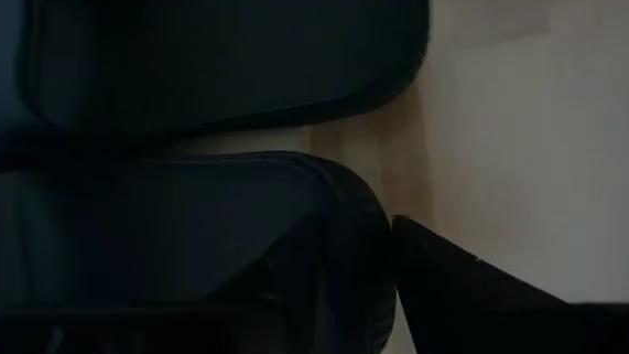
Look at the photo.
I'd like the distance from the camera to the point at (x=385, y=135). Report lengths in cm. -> roughly 19.9 cm
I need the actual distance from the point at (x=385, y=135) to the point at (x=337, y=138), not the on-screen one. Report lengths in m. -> roughly 0.027 m
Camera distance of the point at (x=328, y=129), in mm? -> roughly 206 mm
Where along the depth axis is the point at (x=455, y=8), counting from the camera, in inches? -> roughly 7.4 in
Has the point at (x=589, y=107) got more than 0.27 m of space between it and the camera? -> no
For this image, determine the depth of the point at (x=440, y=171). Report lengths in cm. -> roughly 19.0 cm
